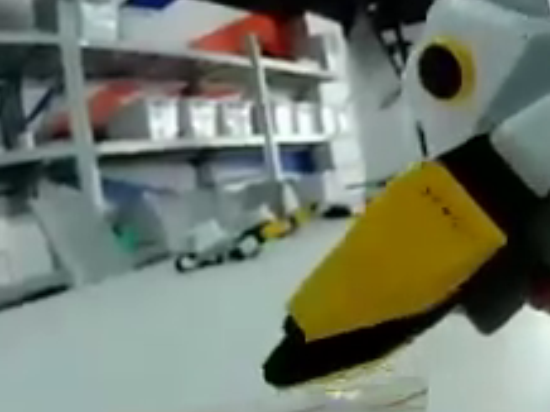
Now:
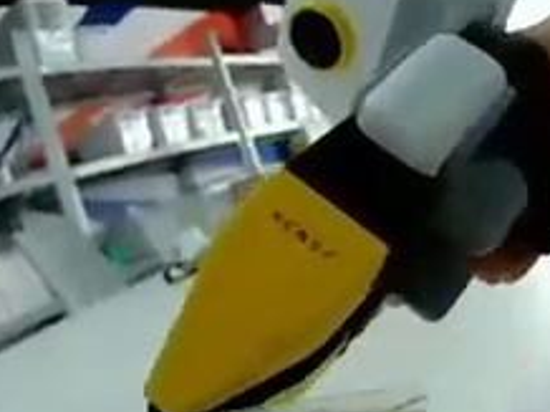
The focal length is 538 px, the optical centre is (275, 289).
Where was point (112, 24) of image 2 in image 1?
[156, 9]
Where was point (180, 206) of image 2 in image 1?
[196, 199]
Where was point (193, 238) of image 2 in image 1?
[209, 231]
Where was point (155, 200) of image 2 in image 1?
[171, 190]
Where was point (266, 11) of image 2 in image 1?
[310, 22]
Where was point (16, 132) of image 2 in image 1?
[45, 100]
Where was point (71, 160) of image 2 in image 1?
[96, 136]
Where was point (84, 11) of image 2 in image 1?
out of view
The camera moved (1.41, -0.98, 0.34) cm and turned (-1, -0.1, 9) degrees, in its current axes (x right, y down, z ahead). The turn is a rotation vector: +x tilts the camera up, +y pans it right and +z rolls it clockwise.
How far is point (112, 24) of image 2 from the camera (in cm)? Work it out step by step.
In image 1: (156, 9)
Lens distortion: too large to triangulate
Estimated depth ≈ 339.0 cm
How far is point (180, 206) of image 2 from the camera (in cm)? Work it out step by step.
In image 1: (196, 199)
Lens distortion: small
With the camera's turn undone = (196, 199) rotated by (1, 0.1, -9) degrees = (183, 203)
Parallax in x = 183 - 180 = 3 px, too small to triangulate
Estimated depth ≈ 332.9 cm
